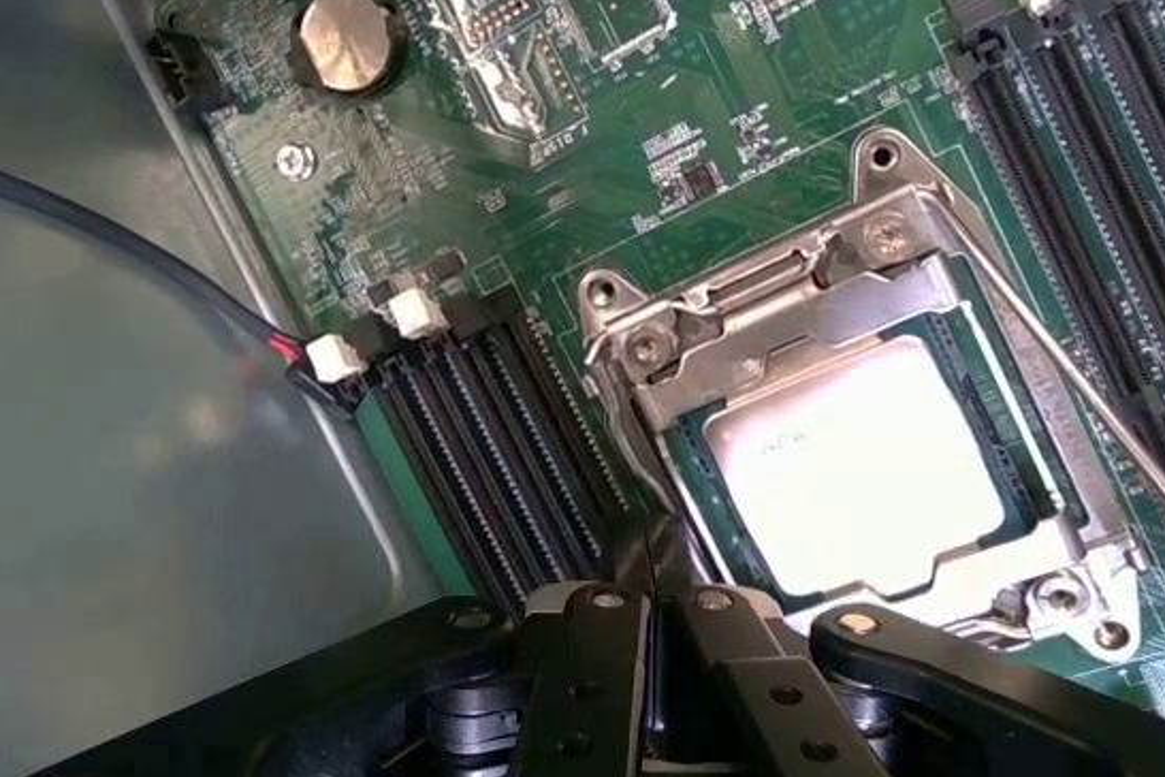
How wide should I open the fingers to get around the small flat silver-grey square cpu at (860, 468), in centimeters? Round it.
Somewhere near 4 cm.
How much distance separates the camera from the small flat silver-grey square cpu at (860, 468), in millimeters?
I'd say 148 mm.
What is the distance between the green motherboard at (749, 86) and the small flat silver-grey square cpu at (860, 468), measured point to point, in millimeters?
Around 70 mm.
